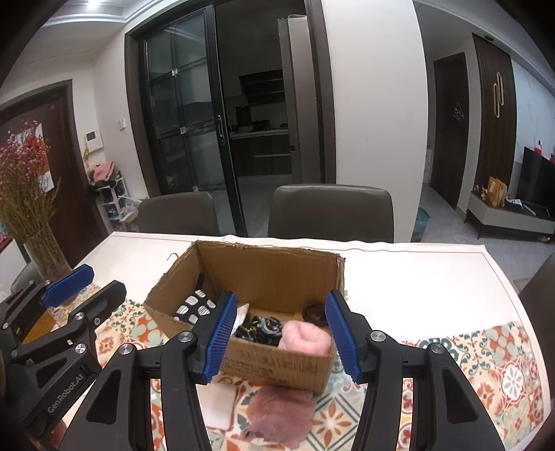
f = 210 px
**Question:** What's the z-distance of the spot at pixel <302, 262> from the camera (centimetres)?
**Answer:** 28.8 cm.

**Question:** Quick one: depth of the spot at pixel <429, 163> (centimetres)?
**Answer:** 261.5 cm.

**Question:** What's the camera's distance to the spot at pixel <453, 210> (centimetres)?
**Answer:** 206.1 cm.

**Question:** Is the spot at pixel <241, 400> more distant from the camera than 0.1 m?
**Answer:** Yes.

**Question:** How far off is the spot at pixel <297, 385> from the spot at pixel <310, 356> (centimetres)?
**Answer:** 9.9 cm.

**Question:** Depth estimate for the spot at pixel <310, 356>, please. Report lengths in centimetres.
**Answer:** 15.8 cm.

